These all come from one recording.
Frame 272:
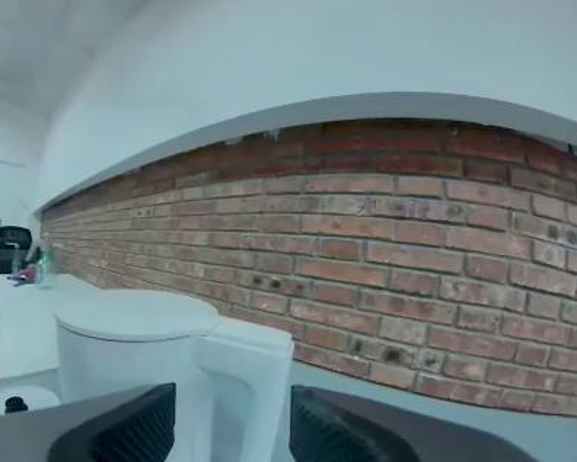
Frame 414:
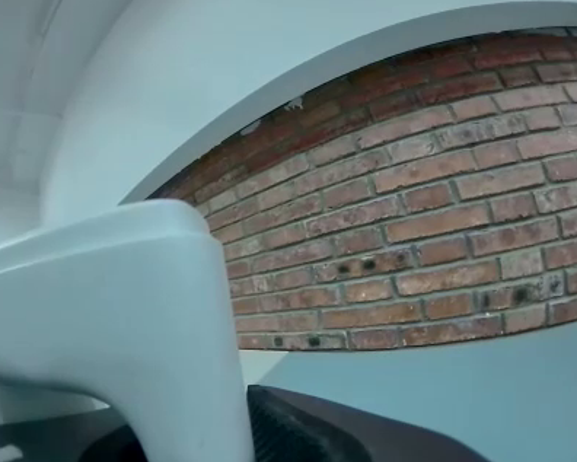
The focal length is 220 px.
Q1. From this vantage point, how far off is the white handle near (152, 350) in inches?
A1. 1.7 inches

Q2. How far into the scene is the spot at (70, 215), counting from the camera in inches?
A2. 43.6 inches

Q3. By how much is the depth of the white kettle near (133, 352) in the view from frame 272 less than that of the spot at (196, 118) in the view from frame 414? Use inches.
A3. 19.9 inches

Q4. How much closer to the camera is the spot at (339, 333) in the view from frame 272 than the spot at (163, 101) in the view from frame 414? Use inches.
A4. 5.4 inches

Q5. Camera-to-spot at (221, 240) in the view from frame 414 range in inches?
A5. 27.1 inches

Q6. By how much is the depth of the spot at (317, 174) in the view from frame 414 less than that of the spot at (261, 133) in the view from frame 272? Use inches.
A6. 5.5 inches

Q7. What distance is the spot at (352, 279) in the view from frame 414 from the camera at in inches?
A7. 20.6 inches

